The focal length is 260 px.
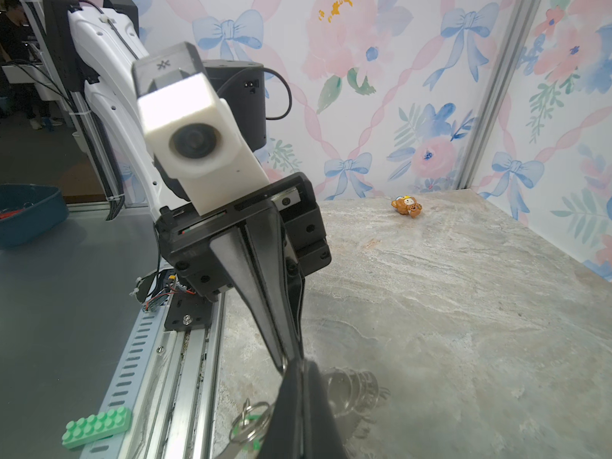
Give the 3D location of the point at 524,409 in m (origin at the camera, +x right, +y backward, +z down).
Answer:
(0.268, -0.316, 0.206)

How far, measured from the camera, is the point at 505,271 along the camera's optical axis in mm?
509

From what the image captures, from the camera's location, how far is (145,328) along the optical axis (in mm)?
401

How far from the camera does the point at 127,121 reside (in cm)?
36.5

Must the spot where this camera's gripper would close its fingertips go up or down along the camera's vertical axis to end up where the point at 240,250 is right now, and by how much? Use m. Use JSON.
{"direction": "up", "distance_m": 0.039}

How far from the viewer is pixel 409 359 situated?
1.191 feet

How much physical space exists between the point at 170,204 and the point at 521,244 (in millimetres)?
716

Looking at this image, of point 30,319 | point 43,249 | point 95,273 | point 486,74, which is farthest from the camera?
point 486,74

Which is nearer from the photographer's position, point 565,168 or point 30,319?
point 30,319

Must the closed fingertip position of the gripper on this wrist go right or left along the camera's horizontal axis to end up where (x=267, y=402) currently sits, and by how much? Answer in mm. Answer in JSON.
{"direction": "left", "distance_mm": 49}

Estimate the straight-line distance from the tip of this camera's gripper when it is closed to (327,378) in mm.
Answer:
284

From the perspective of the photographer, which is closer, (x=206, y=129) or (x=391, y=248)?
(x=206, y=129)

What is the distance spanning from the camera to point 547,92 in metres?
0.593

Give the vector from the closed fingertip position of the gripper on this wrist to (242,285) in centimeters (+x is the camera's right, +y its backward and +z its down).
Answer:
(-3.5, -4.3, -2.2)

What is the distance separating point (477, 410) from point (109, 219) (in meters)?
0.812

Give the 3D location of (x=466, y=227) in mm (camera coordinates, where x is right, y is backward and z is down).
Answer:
(394, -633, -6)

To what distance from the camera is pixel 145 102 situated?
0.104m

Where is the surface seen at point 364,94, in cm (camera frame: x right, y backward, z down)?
(14.9, -66.0, -32.2)

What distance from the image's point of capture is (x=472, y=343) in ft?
1.261

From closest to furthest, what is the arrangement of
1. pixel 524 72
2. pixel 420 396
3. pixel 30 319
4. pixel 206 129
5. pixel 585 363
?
pixel 206 129 < pixel 420 396 < pixel 585 363 < pixel 30 319 < pixel 524 72

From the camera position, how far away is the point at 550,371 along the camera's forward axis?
35.2 cm

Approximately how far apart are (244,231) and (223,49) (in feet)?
1.856

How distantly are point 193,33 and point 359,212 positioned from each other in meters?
0.529

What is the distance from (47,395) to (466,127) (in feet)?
3.362

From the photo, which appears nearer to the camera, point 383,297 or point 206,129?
point 206,129

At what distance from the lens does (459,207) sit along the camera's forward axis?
0.706 metres

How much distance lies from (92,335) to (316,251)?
0.411 m
